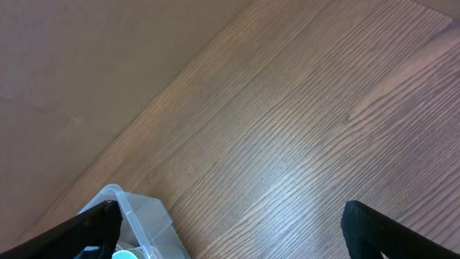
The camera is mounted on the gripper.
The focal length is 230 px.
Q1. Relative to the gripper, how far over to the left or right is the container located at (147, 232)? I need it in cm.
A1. Left by 13.3 centimetres

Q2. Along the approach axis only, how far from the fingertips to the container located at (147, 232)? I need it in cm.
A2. 20.3 centimetres

